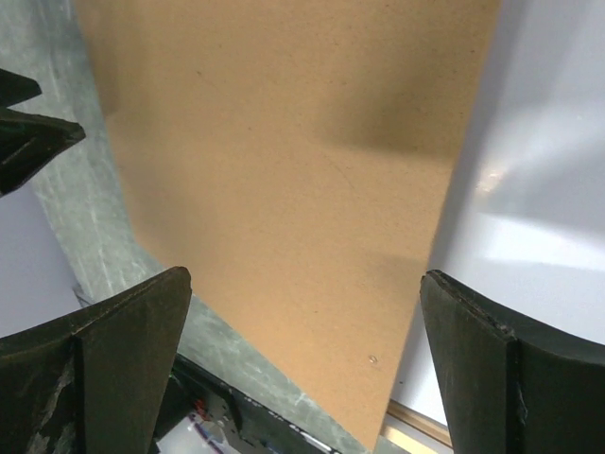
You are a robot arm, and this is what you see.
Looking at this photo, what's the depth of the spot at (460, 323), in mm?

105 millimeters.

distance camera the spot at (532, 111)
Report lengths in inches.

That's 5.6 inches.

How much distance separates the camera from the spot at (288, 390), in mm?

Roughly 364 millimeters.

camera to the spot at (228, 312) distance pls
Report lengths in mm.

338 millimeters or so.

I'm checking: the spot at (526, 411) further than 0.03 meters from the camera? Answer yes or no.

yes

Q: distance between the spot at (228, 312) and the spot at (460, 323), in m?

About 0.258 meters.

